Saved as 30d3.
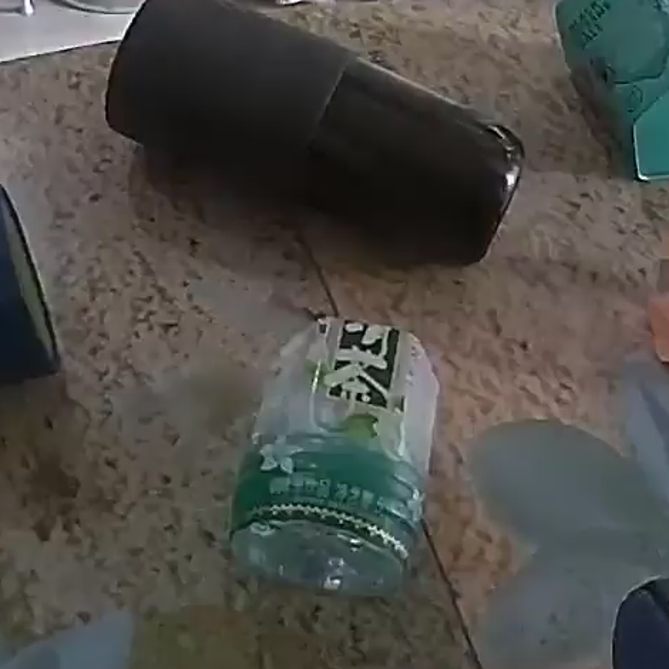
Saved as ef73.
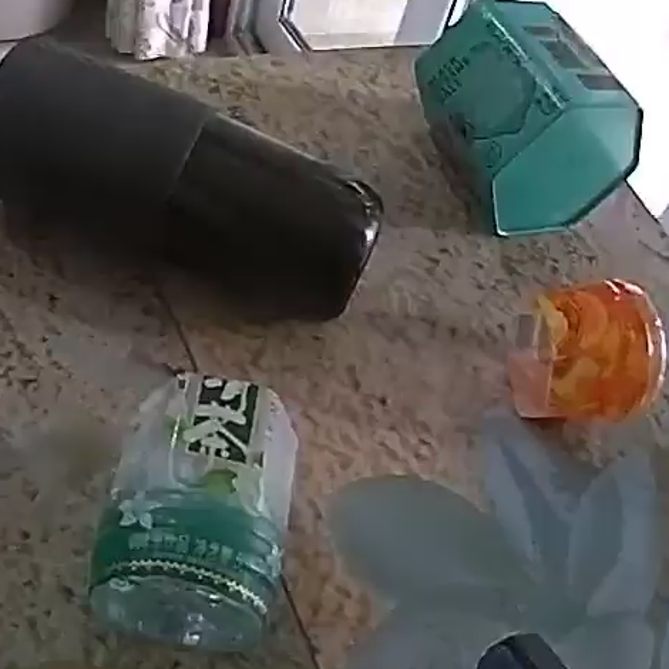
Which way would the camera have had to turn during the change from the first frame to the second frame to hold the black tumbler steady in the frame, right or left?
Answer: Left.
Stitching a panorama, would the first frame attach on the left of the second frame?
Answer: Yes.
